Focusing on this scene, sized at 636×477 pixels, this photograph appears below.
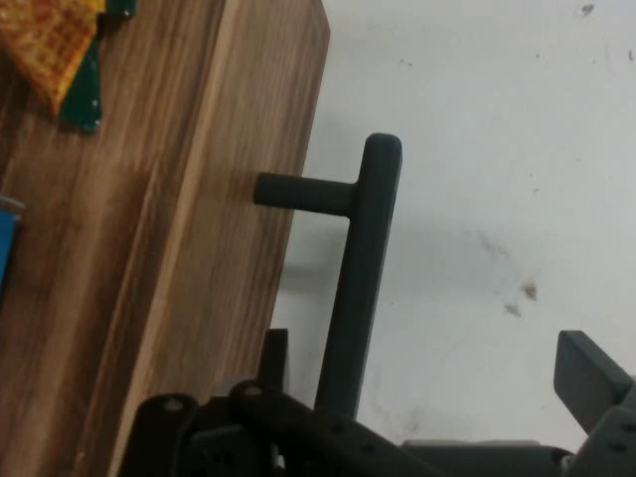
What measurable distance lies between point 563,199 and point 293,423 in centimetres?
21.9

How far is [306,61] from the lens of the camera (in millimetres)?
293

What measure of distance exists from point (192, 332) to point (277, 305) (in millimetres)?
100

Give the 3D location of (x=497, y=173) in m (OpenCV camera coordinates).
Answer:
(0.088, -0.032, 0.296)

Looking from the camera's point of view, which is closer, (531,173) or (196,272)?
(196,272)

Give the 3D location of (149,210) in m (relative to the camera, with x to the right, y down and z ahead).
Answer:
(-0.050, -0.008, 0.178)

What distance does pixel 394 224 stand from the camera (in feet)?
0.99

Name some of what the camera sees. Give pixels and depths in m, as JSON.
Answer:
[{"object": "drawer handle", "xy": [360, 283], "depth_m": 0.225}]

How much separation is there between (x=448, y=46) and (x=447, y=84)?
0.071 ft

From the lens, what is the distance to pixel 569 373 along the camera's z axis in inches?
6.41

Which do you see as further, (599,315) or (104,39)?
(599,315)

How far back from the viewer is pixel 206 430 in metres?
0.12

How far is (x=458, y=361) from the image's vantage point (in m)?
0.28

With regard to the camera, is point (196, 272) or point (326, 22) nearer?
point (196, 272)

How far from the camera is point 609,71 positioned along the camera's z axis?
0.30 metres

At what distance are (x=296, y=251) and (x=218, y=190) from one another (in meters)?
0.10

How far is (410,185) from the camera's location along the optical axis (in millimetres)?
304

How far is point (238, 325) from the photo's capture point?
252 mm
